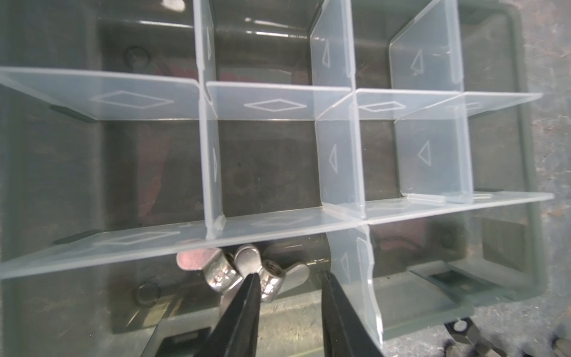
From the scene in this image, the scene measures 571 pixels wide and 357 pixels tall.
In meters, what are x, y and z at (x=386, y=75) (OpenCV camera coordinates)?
(0.084, -0.078, 0.172)

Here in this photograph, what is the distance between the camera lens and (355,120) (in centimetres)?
10.1

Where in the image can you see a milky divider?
[272,226]

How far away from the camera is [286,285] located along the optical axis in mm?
141

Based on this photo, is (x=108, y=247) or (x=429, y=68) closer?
(x=108, y=247)

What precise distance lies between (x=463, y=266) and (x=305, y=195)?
0.504 ft

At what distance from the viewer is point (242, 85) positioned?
0.292ft

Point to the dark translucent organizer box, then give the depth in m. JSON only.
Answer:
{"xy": [512, 155], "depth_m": 0.152}

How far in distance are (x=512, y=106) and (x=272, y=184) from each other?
0.189 metres

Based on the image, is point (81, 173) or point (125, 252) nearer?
point (125, 252)

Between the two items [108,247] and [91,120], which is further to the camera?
[91,120]

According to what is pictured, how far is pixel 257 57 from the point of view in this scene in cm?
14.6

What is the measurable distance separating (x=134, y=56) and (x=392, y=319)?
0.737 feet

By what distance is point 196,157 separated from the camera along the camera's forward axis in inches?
5.30

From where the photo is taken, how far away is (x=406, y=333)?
0.112m

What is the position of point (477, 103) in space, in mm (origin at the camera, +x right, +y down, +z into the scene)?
(131, -45, 139)

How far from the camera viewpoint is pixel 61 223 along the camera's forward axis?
11.7 centimetres

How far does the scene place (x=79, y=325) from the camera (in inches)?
4.60

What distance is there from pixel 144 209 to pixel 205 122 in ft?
0.268
